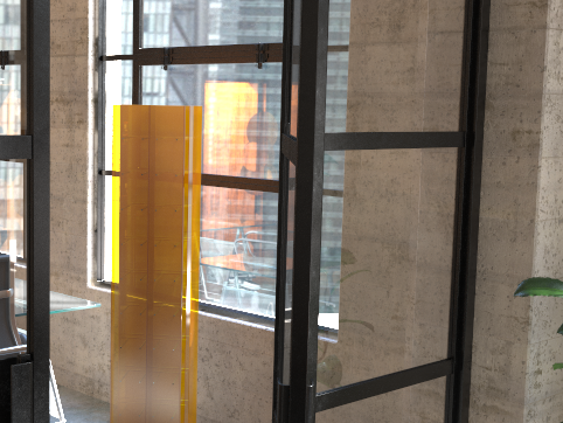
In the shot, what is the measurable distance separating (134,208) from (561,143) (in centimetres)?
160

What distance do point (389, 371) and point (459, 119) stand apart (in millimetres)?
843

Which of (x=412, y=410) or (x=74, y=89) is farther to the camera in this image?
(x=74, y=89)

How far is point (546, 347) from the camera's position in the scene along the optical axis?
348cm

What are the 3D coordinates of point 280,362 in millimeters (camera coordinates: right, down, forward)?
(-2, 398, 2723)

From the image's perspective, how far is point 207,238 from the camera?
5.14 m

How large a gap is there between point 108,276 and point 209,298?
83cm

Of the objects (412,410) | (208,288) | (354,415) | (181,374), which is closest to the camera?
(354,415)

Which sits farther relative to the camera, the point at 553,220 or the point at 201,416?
the point at 201,416

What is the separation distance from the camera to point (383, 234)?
125 inches

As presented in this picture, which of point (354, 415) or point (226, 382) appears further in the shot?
point (226, 382)

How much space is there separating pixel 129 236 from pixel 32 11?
6.30 feet

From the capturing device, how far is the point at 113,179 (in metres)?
4.00

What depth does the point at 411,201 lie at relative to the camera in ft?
10.7

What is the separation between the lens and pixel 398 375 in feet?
10.8

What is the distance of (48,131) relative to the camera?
2.23 m

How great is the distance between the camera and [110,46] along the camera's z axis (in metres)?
5.58

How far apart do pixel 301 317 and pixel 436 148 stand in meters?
1.41

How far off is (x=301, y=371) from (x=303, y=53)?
0.62 metres

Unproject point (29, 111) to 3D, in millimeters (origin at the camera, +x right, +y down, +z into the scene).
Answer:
(-543, -216, 2207)

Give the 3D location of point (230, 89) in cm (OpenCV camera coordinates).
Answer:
(-25, -58, 497)

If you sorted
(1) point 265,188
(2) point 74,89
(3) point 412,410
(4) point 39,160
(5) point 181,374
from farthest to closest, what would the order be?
1. (2) point 74,89
2. (1) point 265,188
3. (5) point 181,374
4. (3) point 412,410
5. (4) point 39,160

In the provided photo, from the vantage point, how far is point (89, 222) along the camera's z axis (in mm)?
5697
